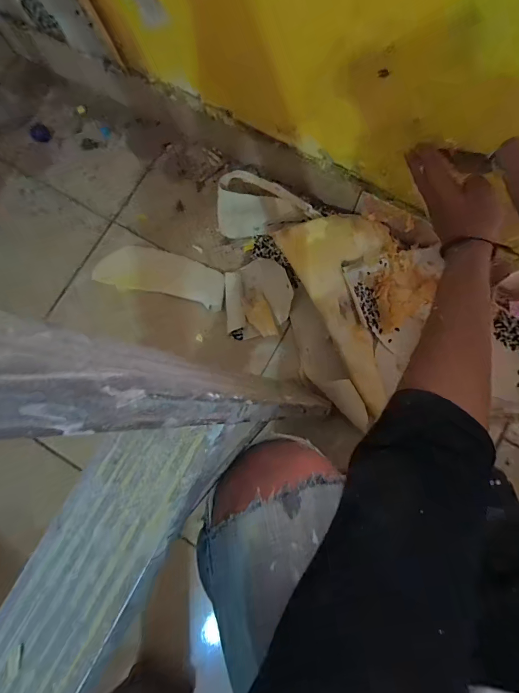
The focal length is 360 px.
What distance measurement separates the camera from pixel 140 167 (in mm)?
720

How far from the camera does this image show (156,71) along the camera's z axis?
57.7 cm

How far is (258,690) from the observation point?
0.704 feet

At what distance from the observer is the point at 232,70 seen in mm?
492

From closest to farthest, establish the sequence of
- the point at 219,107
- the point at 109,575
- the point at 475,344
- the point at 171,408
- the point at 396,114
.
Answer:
the point at 171,408 → the point at 109,575 → the point at 475,344 → the point at 396,114 → the point at 219,107

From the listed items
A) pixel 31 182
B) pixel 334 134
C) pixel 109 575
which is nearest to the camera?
pixel 109 575

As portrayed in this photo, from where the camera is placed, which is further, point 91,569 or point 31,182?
point 31,182

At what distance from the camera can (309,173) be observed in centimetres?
61.4

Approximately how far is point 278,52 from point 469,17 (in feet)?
0.745

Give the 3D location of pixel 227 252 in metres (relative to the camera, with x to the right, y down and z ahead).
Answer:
(-0.058, -0.182, 0.678)

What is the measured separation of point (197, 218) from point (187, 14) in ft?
1.032

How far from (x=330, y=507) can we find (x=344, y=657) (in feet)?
0.287

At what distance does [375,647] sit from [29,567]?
0.776ft

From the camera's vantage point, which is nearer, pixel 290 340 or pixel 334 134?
pixel 334 134

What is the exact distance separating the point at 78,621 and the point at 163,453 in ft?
0.378

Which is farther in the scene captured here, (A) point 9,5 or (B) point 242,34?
(A) point 9,5

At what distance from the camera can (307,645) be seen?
243 mm

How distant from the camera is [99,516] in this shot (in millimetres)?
266

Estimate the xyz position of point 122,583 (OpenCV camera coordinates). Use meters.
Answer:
(-0.088, 0.152, 0.259)

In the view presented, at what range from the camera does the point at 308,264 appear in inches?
21.20

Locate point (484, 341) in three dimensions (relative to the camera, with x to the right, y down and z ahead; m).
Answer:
(0.219, -0.007, 0.344)

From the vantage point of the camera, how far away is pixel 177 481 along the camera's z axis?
262 millimetres

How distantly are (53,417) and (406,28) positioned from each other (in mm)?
431
